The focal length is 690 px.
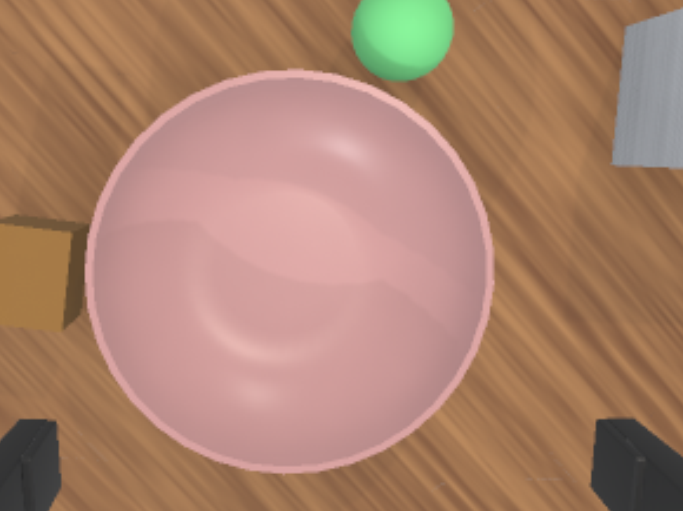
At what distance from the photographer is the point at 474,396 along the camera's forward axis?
0.33 meters

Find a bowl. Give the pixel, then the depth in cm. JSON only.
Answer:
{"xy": [288, 271], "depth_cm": 30.0}

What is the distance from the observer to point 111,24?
0.911 feet

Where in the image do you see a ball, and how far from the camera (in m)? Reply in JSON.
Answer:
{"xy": [401, 29], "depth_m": 0.256}

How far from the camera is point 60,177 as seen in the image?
28.4cm

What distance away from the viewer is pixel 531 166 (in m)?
0.31

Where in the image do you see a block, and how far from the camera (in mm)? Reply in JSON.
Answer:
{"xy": [34, 271], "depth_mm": 257}

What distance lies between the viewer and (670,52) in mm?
277

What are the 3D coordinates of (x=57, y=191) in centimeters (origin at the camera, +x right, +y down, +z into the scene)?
(-12.3, -2.7, 28.5)

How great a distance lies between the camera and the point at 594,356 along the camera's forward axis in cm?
33.0

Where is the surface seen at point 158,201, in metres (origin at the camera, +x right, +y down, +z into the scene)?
(-0.076, -0.022, 0.277)

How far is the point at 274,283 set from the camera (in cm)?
30.0

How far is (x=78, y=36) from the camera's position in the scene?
0.28m
